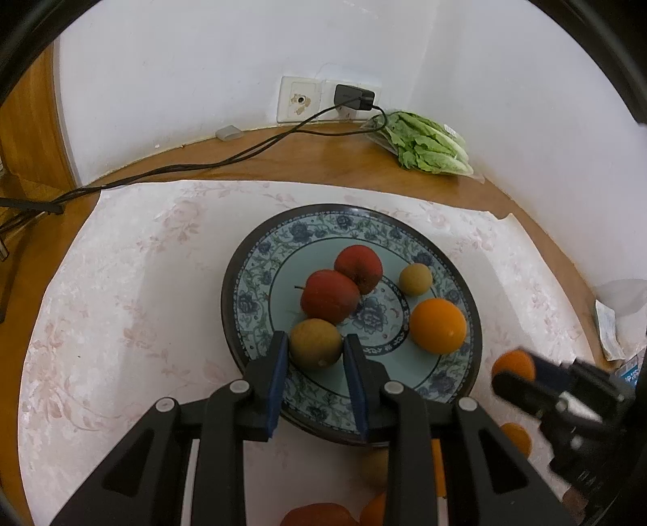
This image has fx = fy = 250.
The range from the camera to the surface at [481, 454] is 42 mm.
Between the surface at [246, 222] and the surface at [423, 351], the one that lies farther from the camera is the surface at [246, 222].
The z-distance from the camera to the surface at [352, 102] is 359 mm.
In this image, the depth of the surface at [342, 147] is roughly 345 mm.
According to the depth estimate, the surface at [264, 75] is 282 mm from the camera.
